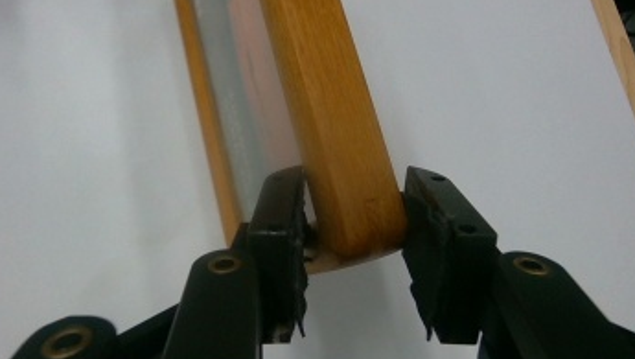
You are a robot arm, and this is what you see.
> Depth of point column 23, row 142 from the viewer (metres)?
0.190 metres
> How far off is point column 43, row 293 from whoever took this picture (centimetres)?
17.6 centimetres
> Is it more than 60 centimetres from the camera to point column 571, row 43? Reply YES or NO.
NO
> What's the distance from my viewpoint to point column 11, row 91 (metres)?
0.194 metres
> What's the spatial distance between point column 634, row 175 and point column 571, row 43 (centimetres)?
11.2 centimetres
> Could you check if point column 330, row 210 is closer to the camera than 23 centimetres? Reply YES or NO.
YES
